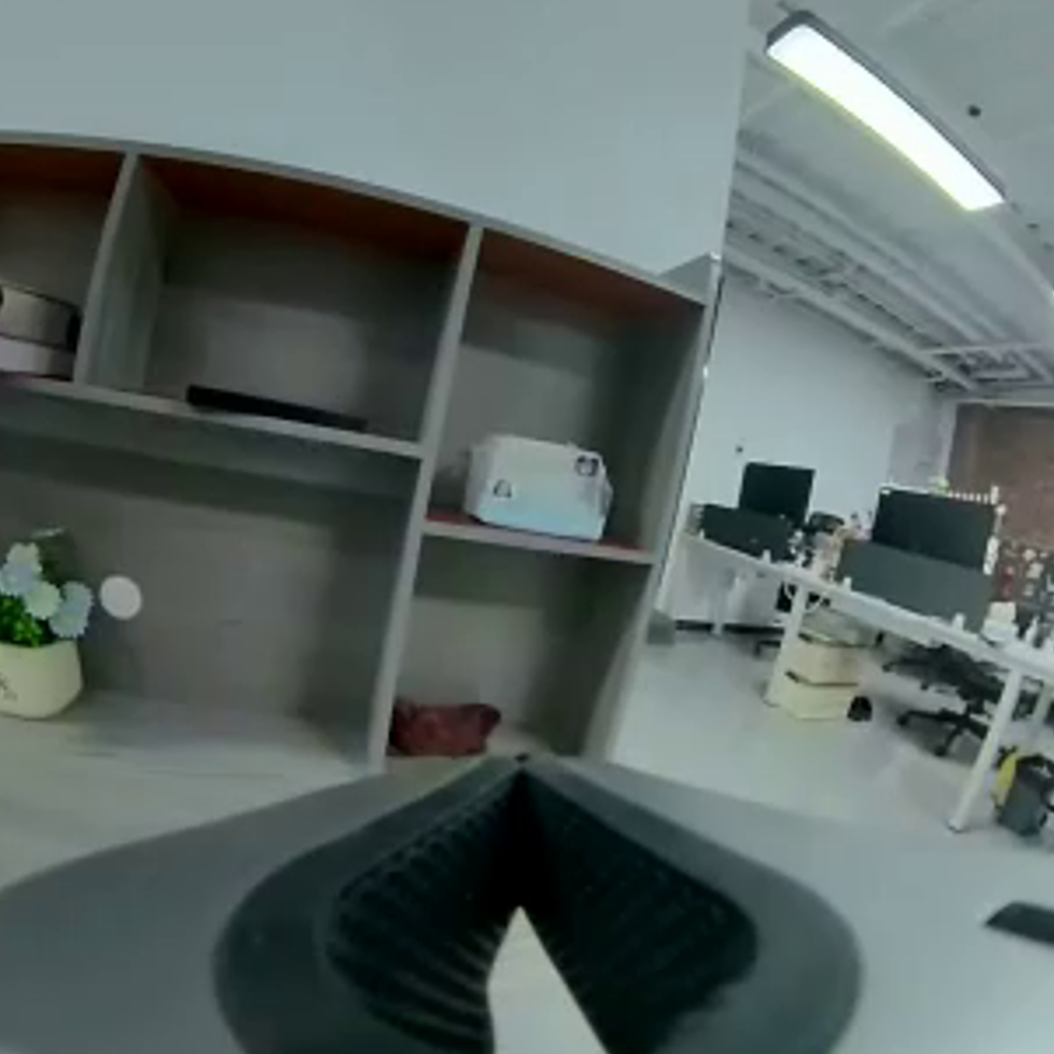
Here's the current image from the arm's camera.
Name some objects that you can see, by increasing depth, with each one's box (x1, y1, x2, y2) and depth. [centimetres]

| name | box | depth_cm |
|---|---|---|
| white box | [462, 434, 613, 539] | 50.6 |
| black computer monitor | [872, 490, 994, 571] | 202.6 |
| black office chair | [896, 648, 1001, 756] | 230.3 |
| white box | [784, 634, 865, 686] | 246.0 |
| white box | [763, 676, 858, 721] | 248.4 |
| black computer monitor | [739, 462, 816, 525] | 295.5 |

